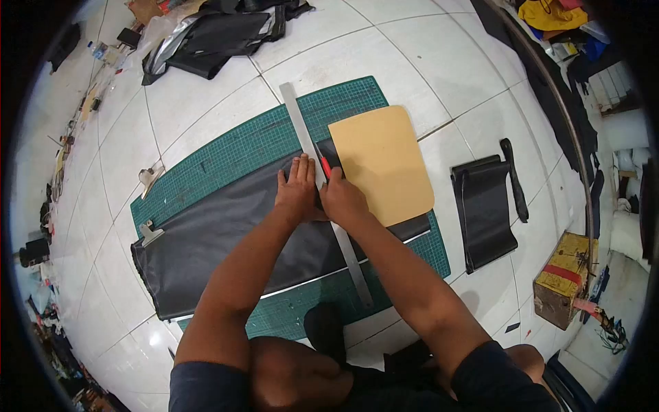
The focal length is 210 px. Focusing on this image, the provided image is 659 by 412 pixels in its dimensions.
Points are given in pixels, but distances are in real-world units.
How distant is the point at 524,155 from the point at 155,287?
136.3 cm

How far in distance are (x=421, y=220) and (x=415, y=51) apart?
0.53 m

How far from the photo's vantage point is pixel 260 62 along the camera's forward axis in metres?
0.47

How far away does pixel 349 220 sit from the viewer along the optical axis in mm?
368

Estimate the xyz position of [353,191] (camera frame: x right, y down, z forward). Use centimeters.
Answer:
(3.6, -3.7, 38.9)

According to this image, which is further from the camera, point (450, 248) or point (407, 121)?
point (450, 248)

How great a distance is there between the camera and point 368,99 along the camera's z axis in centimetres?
48.7

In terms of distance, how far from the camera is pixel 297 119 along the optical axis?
1.586ft

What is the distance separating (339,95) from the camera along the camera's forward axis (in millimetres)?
485

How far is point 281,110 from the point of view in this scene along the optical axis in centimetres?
48.1

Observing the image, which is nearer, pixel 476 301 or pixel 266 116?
pixel 266 116

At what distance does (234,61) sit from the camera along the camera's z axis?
0.47 metres

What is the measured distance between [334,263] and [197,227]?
0.38 m

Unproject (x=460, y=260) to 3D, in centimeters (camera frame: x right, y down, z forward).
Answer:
(36.4, 14.0, 52.0)

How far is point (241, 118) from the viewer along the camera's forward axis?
47.9 centimetres

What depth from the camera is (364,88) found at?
19.15 inches

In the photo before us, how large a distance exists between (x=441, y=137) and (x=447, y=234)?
0.27m

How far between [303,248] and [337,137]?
28.0 centimetres

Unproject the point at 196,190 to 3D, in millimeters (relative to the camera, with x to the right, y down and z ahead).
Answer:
(-377, -57, 485)

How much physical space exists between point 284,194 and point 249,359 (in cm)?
30.6
